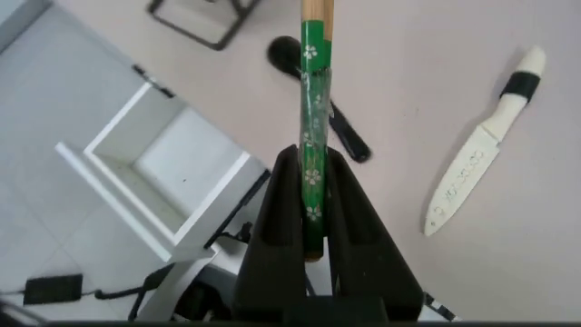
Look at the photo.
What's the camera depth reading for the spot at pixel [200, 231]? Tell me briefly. 24.7 inches or so.
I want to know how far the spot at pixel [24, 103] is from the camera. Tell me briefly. It's roughly 53.7 inches from the lens.
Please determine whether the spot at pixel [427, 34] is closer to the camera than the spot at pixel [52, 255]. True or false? True.
